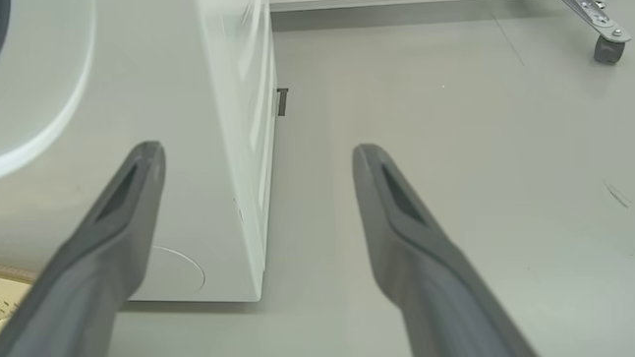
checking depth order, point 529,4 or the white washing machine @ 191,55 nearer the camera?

the white washing machine @ 191,55

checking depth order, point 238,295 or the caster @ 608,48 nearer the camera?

point 238,295

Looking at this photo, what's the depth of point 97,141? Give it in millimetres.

roughly 348 millimetres

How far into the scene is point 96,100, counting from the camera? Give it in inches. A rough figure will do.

roughly 13 inches

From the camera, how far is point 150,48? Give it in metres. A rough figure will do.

roughly 0.29 metres

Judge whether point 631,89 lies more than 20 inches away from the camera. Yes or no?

yes

